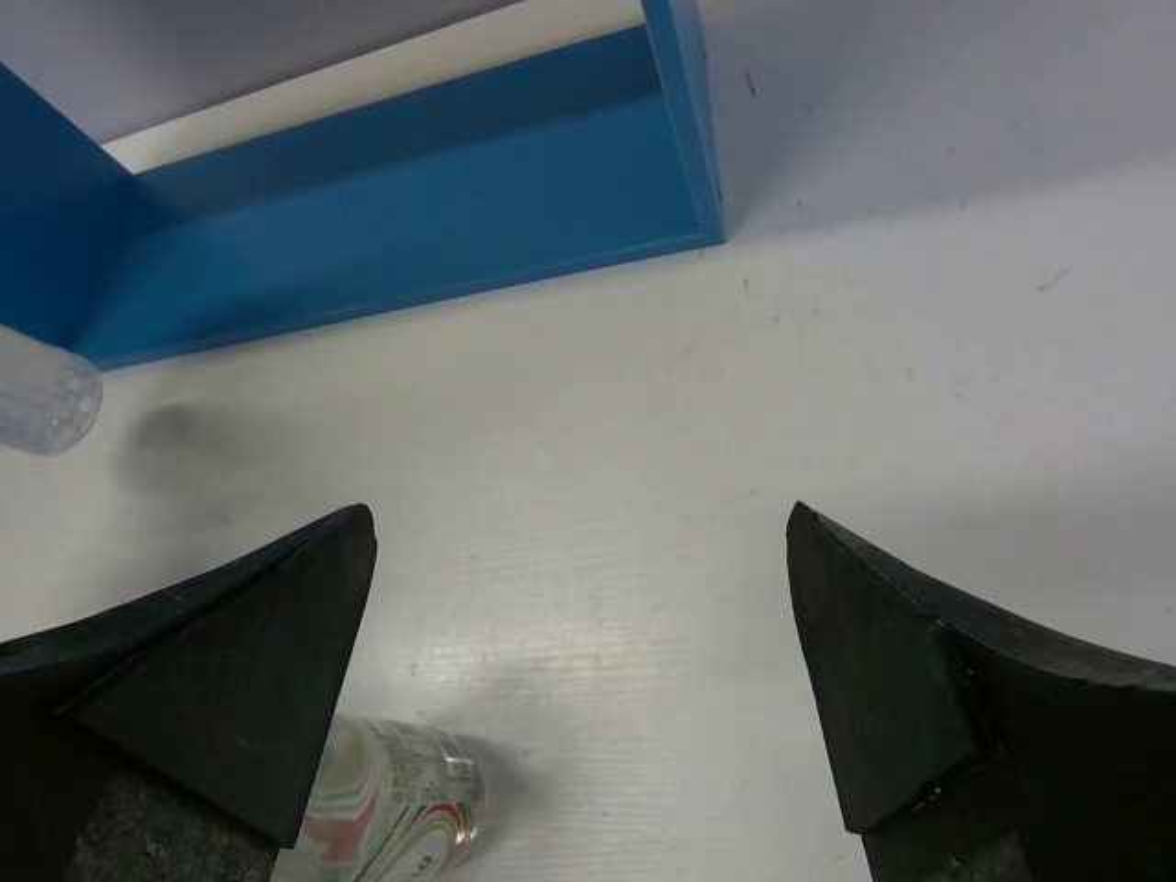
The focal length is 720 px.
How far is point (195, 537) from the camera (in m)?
0.441
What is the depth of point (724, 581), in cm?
33.5
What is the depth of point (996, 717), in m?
0.068
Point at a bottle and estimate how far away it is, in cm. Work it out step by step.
Pixel: (50, 390)
Endpoints: (51, 348), (51, 452)
Apparent size = 452 - 348 = 104 px
Actual size ~ 6.2 cm
Distance = focal length * actual size / apparent size = 720 * 6.2 / 104 = 42.9 cm
